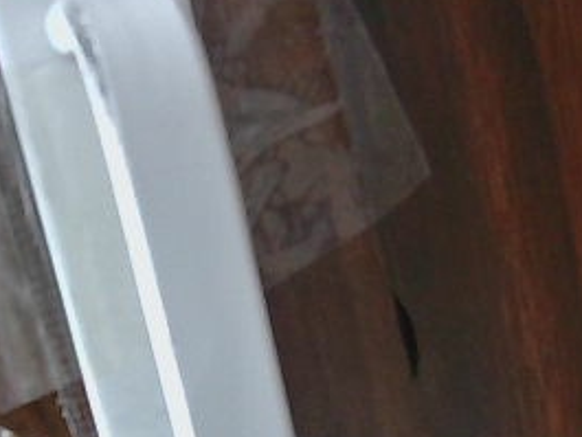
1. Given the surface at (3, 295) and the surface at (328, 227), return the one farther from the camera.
surface at (328, 227)
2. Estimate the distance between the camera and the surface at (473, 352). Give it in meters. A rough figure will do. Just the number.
0.24
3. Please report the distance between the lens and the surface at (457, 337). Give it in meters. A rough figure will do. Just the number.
0.23
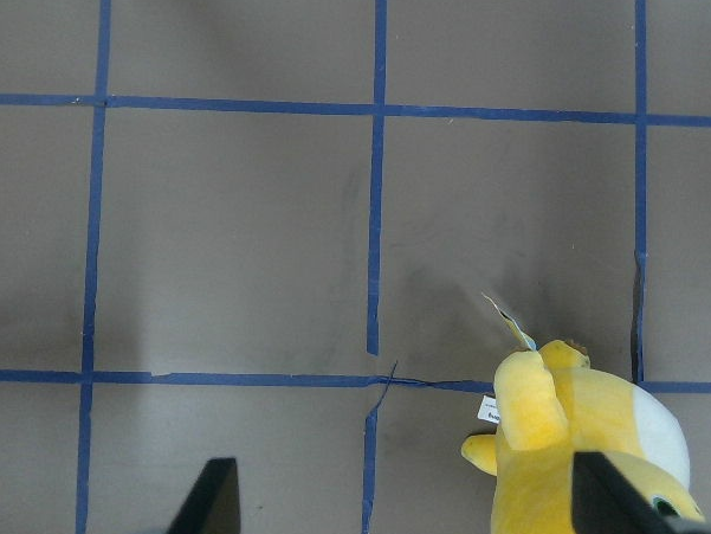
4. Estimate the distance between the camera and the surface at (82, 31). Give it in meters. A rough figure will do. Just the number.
0.48
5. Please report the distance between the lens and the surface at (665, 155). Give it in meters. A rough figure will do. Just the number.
0.49
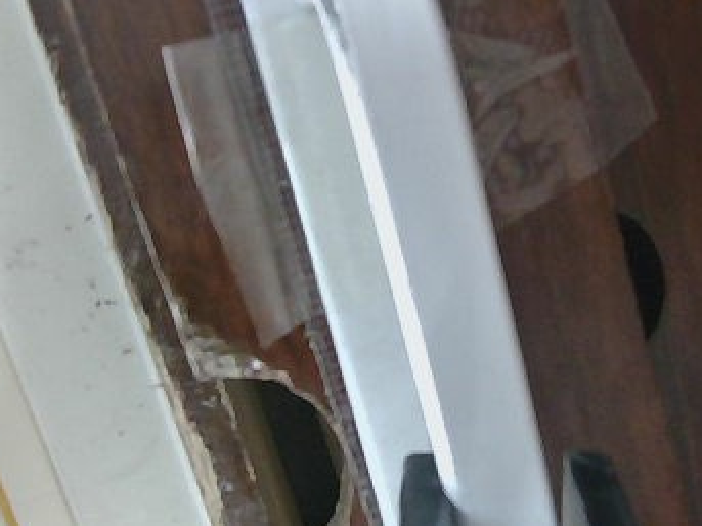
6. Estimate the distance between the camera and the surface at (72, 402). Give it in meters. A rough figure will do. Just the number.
0.21
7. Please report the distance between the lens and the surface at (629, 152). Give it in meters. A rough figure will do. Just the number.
0.21
